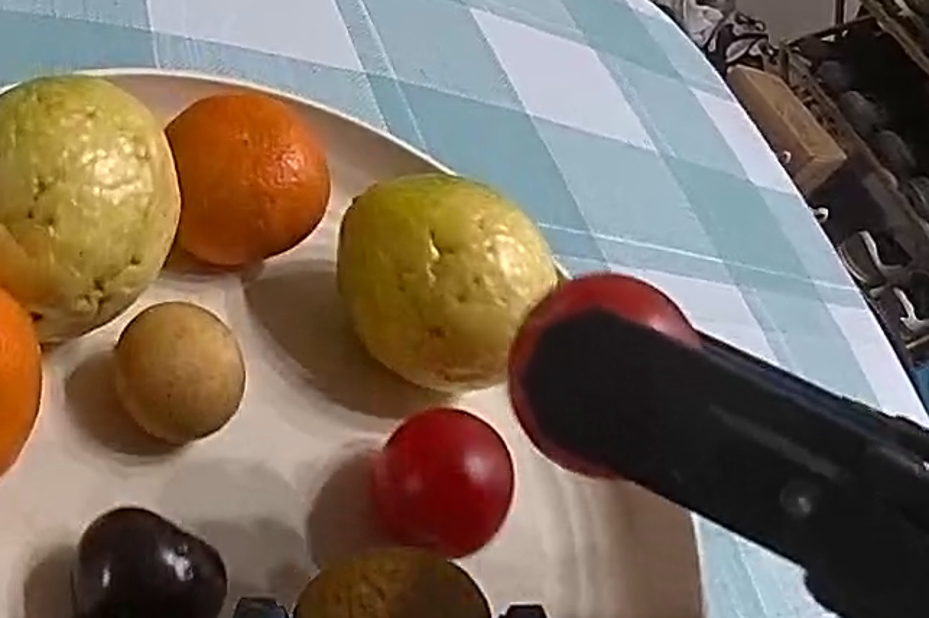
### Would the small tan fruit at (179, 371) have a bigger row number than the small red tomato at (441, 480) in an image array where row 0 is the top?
No

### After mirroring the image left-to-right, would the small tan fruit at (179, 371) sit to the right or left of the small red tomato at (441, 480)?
Right

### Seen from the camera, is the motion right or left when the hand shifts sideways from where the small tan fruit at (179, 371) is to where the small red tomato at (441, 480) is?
Right

